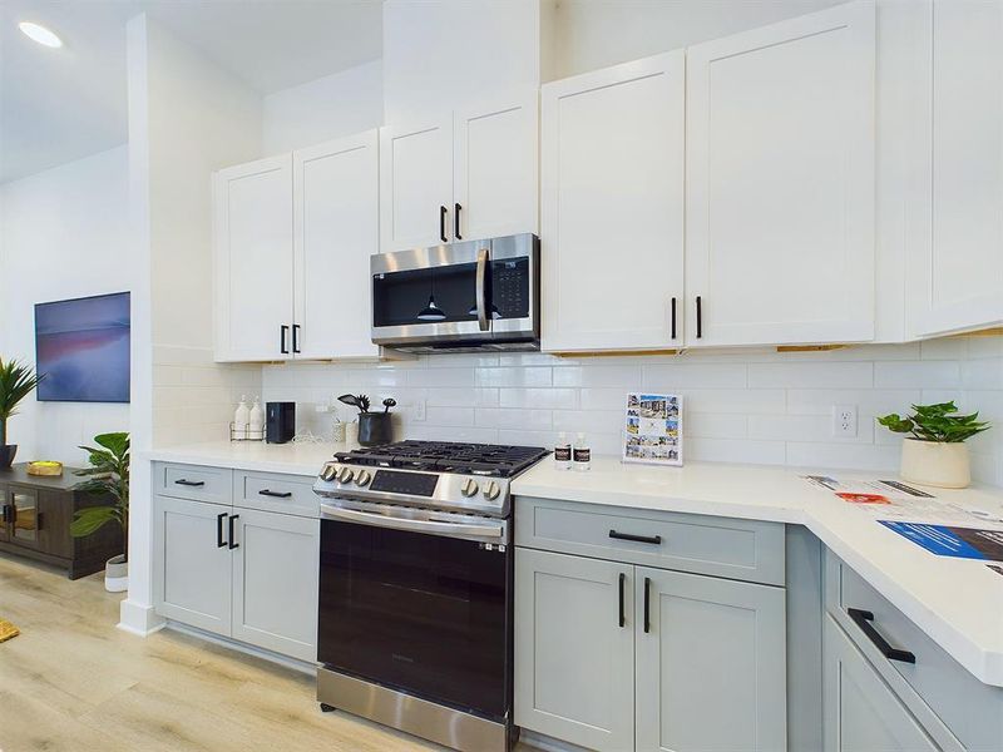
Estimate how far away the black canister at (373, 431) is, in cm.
237.3
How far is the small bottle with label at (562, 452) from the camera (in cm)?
177.2
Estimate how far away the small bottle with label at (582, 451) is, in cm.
173.1
